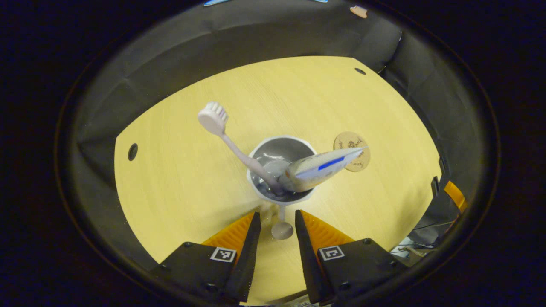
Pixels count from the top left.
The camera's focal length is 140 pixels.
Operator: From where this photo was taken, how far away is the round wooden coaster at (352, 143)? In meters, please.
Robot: Approximately 0.282m.
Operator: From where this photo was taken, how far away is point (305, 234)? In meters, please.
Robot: Approximately 0.096m.
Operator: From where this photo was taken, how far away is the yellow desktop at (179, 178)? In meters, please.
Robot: Approximately 0.236m.
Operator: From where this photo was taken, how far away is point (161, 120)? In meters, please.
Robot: Approximately 0.287m.
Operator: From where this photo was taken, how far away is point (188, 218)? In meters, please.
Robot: Approximately 0.209m.
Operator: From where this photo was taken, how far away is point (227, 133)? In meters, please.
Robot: Approximately 0.277m.
